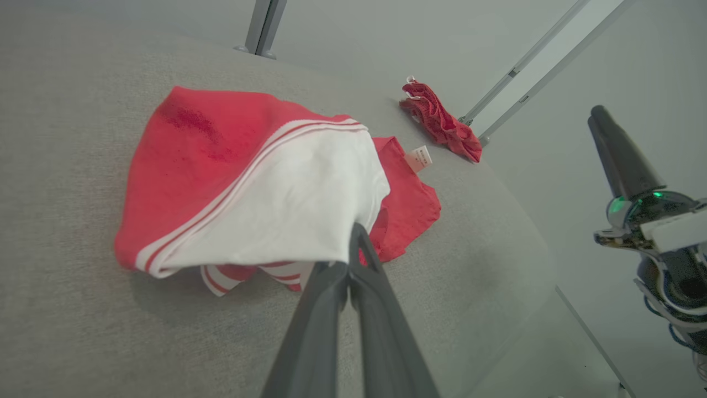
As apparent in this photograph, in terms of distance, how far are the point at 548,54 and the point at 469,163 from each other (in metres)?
0.855

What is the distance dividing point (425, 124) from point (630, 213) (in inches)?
13.02

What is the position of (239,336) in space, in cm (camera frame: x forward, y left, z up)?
(16.1, 6.9, -7.6)

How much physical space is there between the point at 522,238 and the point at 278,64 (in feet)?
1.582

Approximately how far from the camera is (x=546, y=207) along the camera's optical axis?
1077 millimetres

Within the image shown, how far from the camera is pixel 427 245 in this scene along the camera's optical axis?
0.993ft

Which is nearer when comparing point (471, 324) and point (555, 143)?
point (471, 324)

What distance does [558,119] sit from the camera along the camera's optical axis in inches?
39.47

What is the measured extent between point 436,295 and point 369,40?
72.8cm

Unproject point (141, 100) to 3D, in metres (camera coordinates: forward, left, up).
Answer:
(0.216, 0.176, 0.091)

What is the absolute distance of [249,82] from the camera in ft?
1.006

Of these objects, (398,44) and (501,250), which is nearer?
(501,250)

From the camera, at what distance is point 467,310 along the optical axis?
29.2cm

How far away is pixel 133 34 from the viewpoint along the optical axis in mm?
268

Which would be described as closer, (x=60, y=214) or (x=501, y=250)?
(x=60, y=214)

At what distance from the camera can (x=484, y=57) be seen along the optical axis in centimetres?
97.9

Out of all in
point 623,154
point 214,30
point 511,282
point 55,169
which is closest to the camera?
point 55,169

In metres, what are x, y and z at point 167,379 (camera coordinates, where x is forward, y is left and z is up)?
(0.134, 0.096, -0.087)

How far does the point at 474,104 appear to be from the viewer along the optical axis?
120.5 cm

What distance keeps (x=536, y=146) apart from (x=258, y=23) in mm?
1079

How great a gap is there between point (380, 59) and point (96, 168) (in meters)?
0.810

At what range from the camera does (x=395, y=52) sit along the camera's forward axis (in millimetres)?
809

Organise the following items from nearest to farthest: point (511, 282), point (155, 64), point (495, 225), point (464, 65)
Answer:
point (155, 64) < point (511, 282) < point (495, 225) < point (464, 65)
